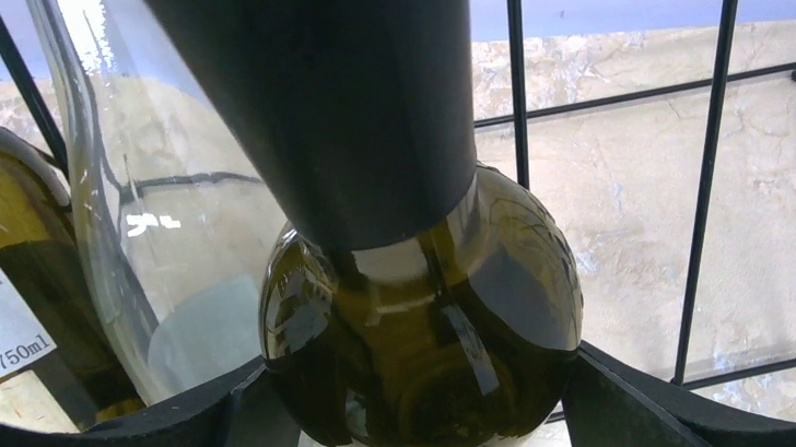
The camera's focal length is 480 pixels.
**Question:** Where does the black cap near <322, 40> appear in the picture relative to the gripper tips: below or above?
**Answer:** above

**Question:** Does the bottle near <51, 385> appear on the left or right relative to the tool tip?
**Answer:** left

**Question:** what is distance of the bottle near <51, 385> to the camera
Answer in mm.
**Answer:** 167 mm

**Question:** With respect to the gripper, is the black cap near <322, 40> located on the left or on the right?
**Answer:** left

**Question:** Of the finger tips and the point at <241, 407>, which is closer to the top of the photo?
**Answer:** the finger tips

